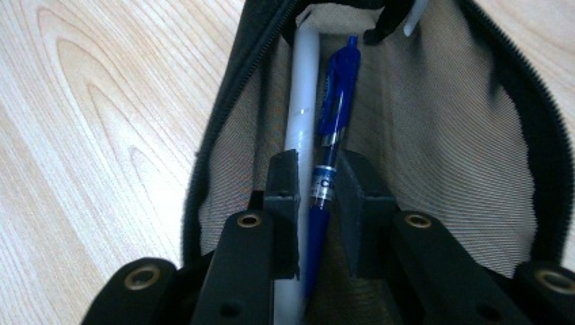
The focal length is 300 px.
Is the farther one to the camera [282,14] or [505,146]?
[505,146]

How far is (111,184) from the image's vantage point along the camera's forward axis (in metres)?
0.15

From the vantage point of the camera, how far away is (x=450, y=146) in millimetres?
149

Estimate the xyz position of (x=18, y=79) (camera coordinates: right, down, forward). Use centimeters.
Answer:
(-15.9, -4.9, 17.3)

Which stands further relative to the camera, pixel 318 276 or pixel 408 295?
pixel 318 276

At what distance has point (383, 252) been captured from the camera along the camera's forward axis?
7.6 centimetres

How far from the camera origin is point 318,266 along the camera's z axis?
0.430 ft

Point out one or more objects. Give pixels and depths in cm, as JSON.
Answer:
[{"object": "white pen", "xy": [301, 107], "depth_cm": 13.9}, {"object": "open pencil case", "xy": [441, 136], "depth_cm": 15.0}, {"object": "blue pen", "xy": [332, 115], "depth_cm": 14.0}]

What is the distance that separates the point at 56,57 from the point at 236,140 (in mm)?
126

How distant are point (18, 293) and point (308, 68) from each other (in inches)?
7.17

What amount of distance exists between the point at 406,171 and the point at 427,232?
0.09 m

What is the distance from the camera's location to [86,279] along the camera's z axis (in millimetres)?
144

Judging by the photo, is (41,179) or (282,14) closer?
(282,14)

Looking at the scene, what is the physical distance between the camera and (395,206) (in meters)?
0.07

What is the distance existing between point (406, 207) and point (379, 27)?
0.10 metres

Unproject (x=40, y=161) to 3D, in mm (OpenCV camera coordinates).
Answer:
(-135, 0, 160)

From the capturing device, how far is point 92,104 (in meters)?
0.17

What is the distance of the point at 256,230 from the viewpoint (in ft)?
0.23
